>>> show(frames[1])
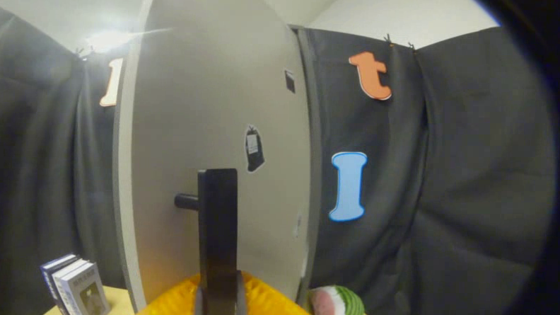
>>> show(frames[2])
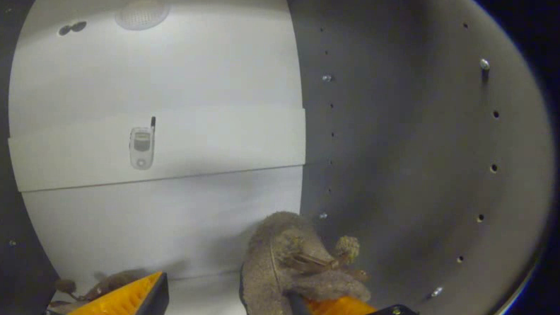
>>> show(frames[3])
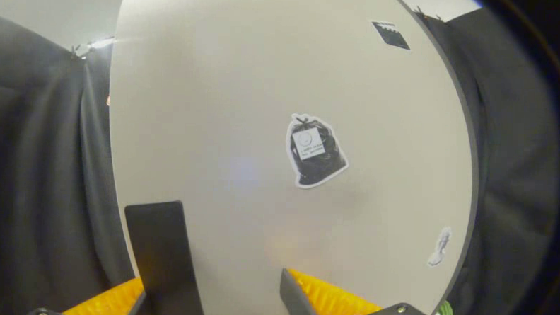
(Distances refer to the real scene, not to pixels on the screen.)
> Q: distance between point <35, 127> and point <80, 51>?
476 mm
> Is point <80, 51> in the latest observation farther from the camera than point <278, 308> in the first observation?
yes
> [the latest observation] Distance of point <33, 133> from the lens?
372 mm
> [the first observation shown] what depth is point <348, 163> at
979 mm
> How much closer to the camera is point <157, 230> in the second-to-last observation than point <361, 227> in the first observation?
575 mm
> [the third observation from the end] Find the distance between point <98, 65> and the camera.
751 mm
